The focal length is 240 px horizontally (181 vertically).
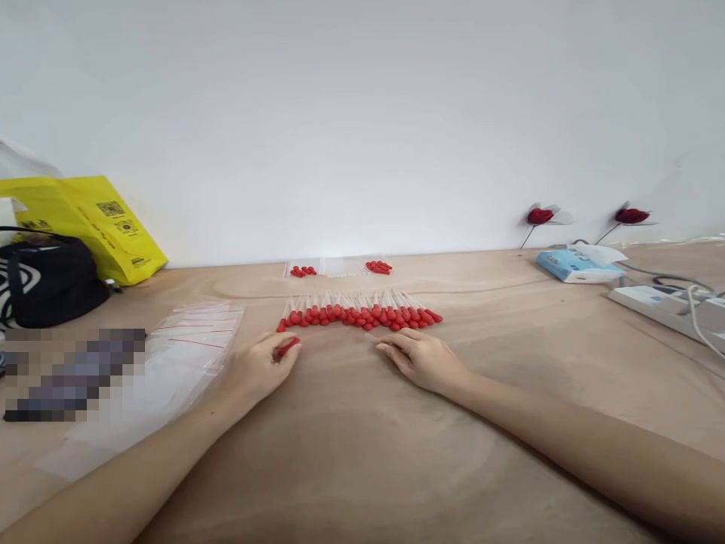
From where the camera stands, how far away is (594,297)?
485 millimetres

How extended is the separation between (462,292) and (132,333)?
59.3 cm

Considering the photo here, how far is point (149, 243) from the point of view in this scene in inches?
22.72

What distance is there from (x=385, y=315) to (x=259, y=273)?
356 mm

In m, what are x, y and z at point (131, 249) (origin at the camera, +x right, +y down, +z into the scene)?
(-0.564, -0.073, 0.550)

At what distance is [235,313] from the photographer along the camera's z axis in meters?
0.422

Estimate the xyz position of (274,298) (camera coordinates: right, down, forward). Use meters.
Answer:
(-0.178, 0.071, 0.472)

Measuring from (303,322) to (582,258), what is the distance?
612mm

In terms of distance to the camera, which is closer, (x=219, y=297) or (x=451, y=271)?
(x=219, y=297)

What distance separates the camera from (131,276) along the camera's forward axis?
520mm

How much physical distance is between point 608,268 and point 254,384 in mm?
689

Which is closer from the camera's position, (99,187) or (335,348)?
(335,348)

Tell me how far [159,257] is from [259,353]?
0.562 m

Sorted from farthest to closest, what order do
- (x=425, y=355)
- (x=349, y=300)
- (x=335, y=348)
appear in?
1. (x=349, y=300)
2. (x=335, y=348)
3. (x=425, y=355)

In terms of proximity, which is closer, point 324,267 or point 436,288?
point 436,288

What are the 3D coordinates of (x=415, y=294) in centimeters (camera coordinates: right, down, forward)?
(10.6, 6.0, 48.4)

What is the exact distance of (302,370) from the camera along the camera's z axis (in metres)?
0.312

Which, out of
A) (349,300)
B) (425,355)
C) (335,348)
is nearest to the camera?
(425,355)

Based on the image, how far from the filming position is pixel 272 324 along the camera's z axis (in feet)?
1.301

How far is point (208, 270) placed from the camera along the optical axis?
0.595 m

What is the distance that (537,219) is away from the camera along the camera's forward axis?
0.629 metres

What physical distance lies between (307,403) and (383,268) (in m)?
0.387

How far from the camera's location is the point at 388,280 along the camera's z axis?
540 mm
